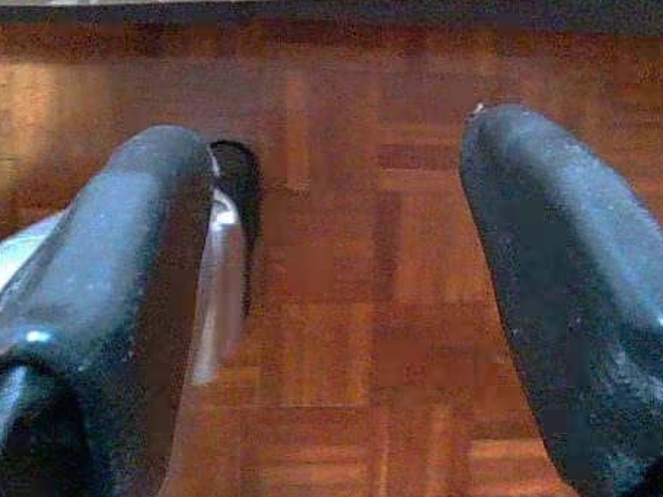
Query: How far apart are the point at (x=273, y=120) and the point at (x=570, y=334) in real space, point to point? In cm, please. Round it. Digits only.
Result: 61
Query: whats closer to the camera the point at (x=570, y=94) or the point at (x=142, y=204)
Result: point at (x=142, y=204)
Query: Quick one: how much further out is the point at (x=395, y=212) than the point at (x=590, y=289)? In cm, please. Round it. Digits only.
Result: 62
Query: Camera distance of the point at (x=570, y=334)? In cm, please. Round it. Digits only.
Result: 7
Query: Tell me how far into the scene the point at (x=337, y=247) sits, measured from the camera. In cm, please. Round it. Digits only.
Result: 69
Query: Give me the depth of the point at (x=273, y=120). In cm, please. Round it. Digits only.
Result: 64
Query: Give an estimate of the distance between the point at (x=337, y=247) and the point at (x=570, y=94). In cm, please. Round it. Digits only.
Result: 33
